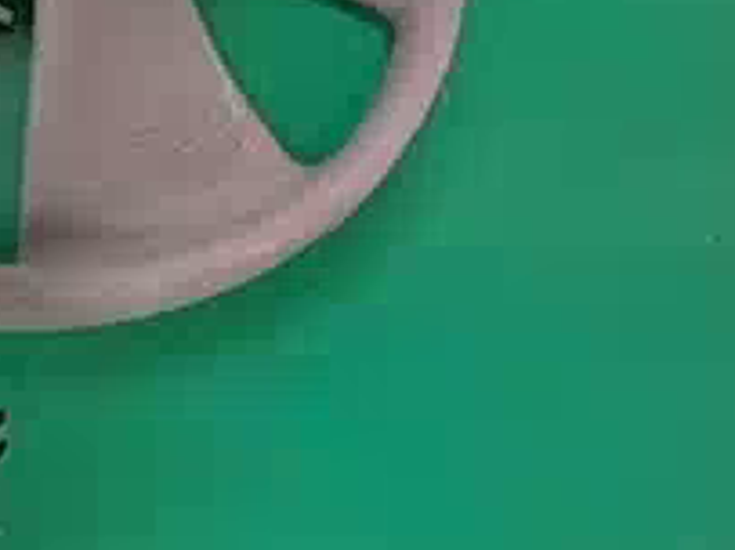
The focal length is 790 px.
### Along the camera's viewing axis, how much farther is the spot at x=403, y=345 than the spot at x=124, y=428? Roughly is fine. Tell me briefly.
It's 0.05 m deeper.

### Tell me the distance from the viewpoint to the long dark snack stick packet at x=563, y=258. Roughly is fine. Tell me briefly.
I can't spot any long dark snack stick packet.

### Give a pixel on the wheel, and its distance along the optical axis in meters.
x=135, y=124, 0.29 m

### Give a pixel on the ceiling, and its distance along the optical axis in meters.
This photo doesn't show any ceiling.

